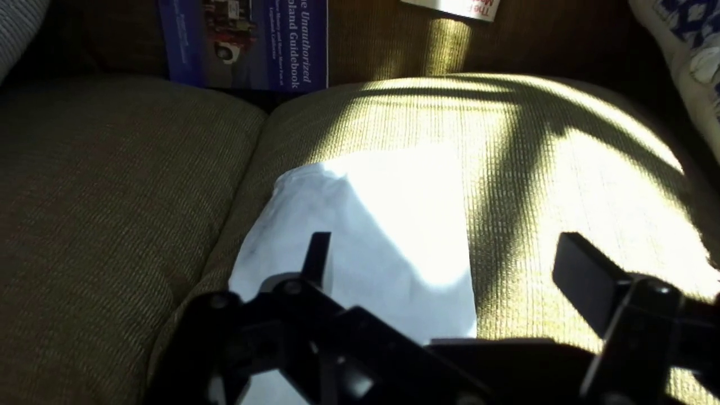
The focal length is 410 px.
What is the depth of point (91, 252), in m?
0.354
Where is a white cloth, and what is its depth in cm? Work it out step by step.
Position in the image: (381, 197)
Edges: (236, 261), (467, 241)
Span in pixels = √((467 − 236)² + (261 − 241)²) = 232 px
Actual span ≈ 17.9 cm
Distance = focal length × actual span ÷ span in pixels = 410 × 17.9 ÷ 232 = 31.6 cm
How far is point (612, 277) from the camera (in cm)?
12.5
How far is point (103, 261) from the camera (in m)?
0.354
